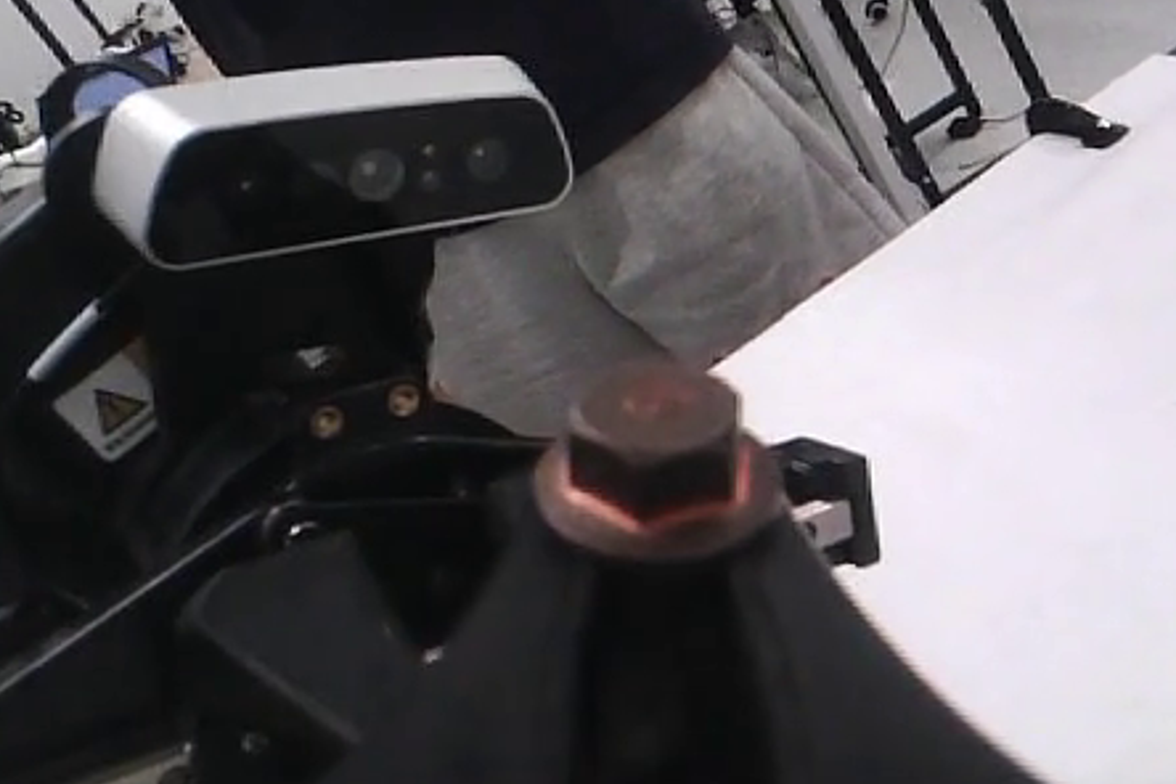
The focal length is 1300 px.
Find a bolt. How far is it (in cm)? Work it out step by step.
Position in the image: (652, 435)
Edges: (568, 443), (737, 443)
Size in the image = 737 - 568 = 169 px
Real size: about 1.4 cm
Depth = focal length * real size / size in the image = 1300 * 1.4 / 169 = 10.8 cm
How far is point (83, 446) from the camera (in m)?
0.229
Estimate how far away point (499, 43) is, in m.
1.011
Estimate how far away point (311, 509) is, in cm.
18.1
